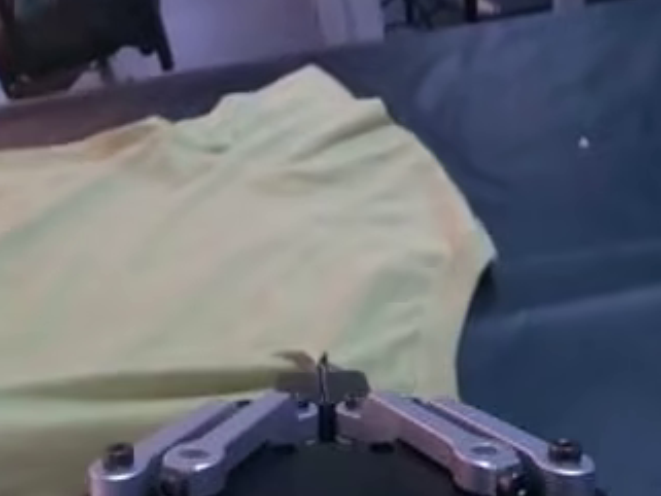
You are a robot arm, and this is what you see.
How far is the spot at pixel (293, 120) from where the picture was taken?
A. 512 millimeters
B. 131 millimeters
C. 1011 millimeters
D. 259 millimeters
A
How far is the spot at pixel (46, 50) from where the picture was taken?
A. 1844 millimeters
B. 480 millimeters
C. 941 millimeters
A
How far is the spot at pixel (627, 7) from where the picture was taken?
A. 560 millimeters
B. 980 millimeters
A
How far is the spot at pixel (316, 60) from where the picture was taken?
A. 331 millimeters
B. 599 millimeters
B
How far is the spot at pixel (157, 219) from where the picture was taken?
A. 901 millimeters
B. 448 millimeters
B
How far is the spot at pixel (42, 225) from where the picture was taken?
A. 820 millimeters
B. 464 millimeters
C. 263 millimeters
B
